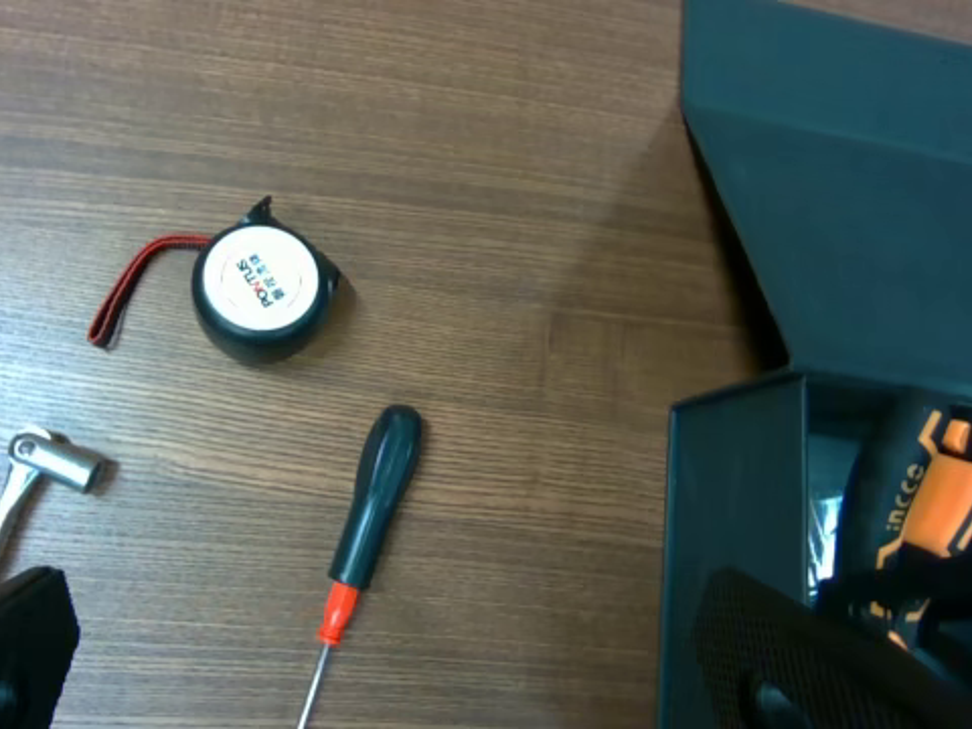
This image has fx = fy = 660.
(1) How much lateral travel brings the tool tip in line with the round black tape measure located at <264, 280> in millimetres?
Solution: I'd say 49 millimetres to the left.
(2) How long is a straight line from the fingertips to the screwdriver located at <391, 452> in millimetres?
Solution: 173 millimetres away.
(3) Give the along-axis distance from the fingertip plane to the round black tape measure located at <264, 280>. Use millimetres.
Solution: About 174 millimetres.
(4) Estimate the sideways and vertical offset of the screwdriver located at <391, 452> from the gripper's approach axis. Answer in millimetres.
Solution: The gripper should go 1 millimetre to the right and 77 millimetres down.
